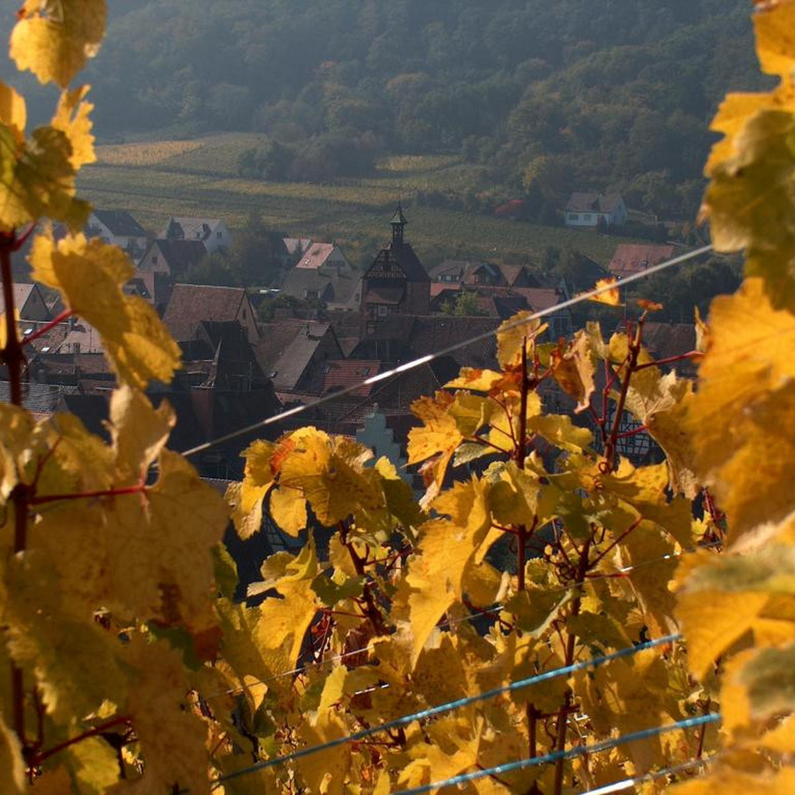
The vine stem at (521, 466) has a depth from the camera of 471 cm.
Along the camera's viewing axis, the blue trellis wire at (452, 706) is 462 cm out.
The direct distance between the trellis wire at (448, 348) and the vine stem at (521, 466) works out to 35 cm.
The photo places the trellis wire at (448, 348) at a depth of 461 cm.
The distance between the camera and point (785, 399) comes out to 436 cm.
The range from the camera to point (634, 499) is 470 cm.
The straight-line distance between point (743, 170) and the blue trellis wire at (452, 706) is 141 cm.
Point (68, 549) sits 448 cm from the camera.
